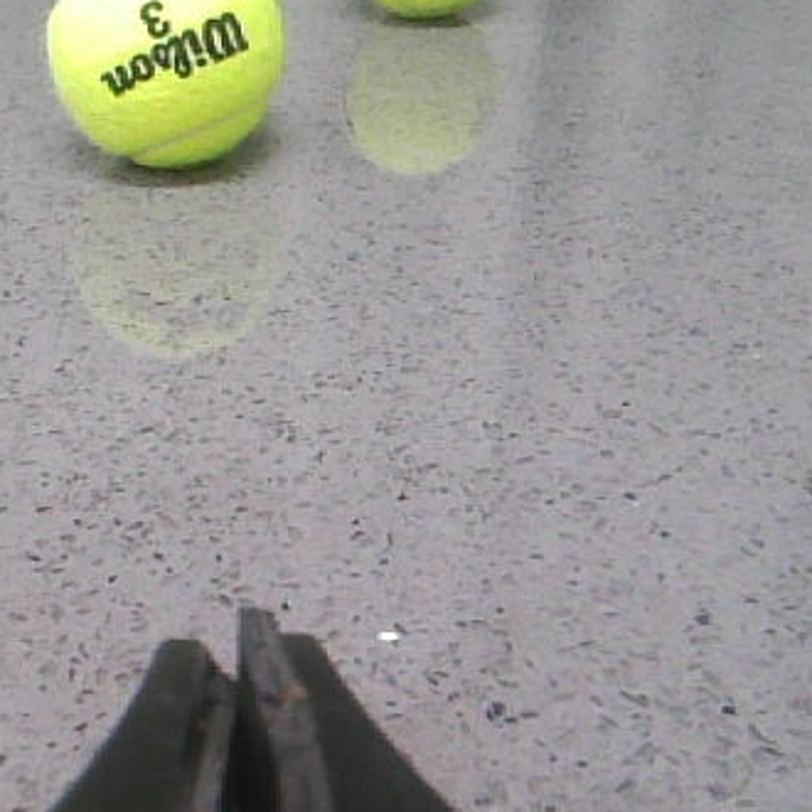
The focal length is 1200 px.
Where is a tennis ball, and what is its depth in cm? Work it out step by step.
Location: (166, 23)
Edge pixels: (47, 41), (281, 41)
Apparent size = 281 − 47 = 234 px
True size ≈ 6.6 cm
Depth = focal length × true size ÷ apparent size = 1200 × 6.6 ÷ 234 = 33.8 cm
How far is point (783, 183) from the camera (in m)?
0.342
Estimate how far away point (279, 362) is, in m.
0.268
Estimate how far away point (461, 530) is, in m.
0.216
